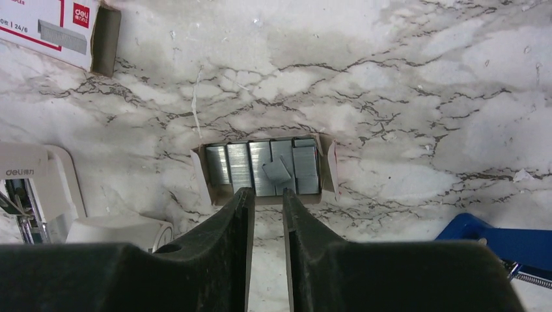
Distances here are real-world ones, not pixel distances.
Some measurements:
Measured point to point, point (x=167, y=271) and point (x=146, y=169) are 0.158 metres apart.
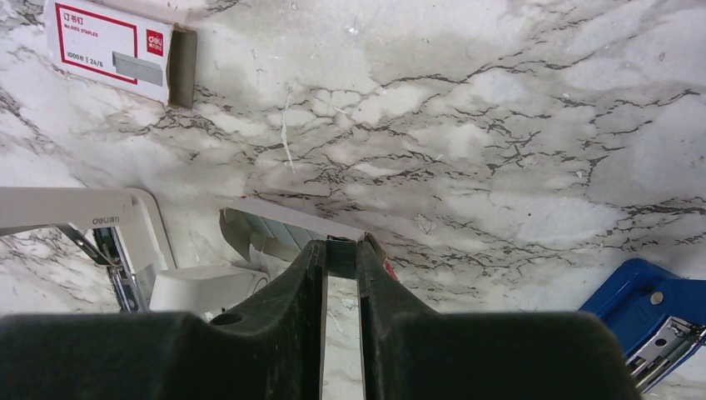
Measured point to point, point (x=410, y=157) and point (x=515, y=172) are 0.049 metres apart.
